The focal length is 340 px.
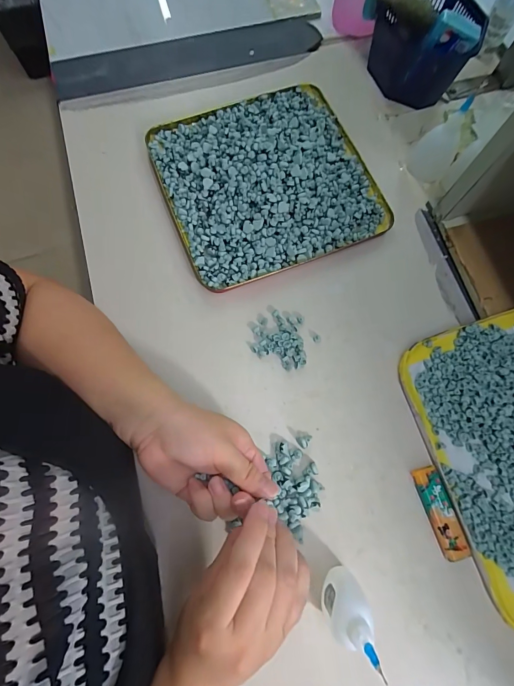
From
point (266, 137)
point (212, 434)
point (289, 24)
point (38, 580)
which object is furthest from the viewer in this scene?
point (289, 24)

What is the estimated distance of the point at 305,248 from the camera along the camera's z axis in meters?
0.387

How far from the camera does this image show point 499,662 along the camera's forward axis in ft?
0.988

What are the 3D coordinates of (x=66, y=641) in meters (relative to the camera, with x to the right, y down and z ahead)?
(-0.106, 0.166, 0.193)

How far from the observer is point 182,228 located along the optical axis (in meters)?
0.397

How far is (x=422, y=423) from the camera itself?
1.134 ft

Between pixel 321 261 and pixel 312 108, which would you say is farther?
pixel 312 108

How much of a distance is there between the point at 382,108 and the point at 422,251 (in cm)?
23.8

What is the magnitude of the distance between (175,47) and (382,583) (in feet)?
2.381

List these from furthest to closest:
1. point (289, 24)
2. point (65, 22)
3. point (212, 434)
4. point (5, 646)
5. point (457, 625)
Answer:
point (65, 22)
point (289, 24)
point (457, 625)
point (212, 434)
point (5, 646)

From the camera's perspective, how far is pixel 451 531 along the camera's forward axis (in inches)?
12.55

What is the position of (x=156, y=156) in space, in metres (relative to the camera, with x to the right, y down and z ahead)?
(-0.124, -0.231, 0.421)

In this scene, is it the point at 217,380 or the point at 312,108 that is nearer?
the point at 217,380

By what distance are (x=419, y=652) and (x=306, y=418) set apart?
0.699 ft

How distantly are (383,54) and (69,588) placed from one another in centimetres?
67.4

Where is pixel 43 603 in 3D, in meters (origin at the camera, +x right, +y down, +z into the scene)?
(-0.124, 0.152, 0.202)

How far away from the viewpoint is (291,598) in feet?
0.743

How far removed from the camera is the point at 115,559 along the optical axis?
24.2 centimetres

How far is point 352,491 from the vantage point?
337 mm

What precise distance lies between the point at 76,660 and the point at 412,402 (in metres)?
0.327

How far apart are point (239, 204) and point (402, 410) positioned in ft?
0.920

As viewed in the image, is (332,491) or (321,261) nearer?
(332,491)

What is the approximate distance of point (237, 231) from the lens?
38.2 cm
